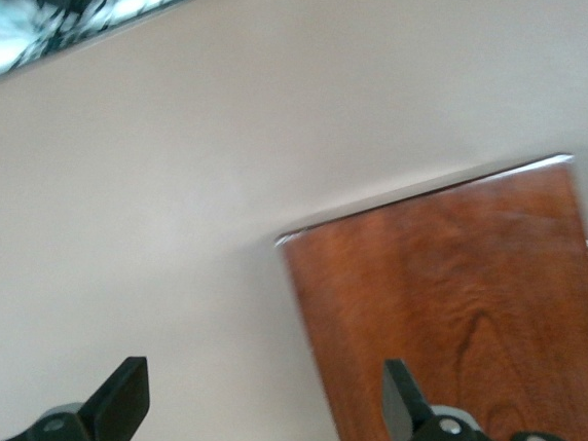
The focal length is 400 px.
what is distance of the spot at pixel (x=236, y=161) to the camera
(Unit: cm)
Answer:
~59.4 centimetres.
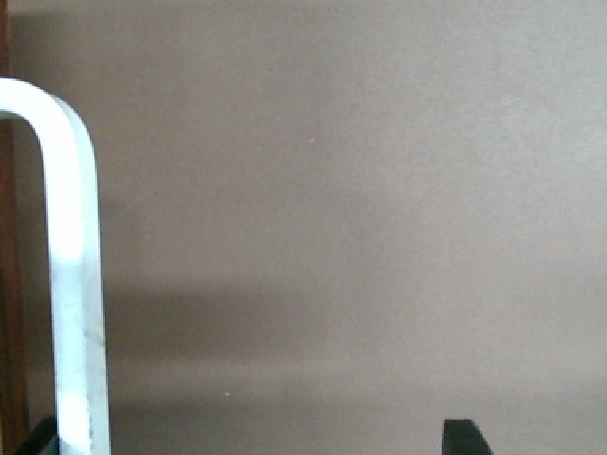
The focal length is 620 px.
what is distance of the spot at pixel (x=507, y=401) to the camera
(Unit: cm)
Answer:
~27.2 centimetres.
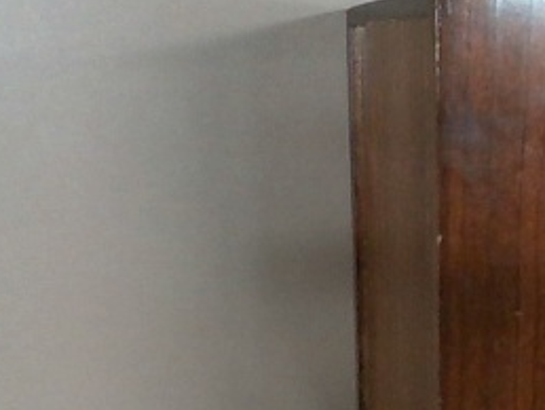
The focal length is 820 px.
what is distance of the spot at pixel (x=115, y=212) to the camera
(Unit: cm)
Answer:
~58.8 centimetres.
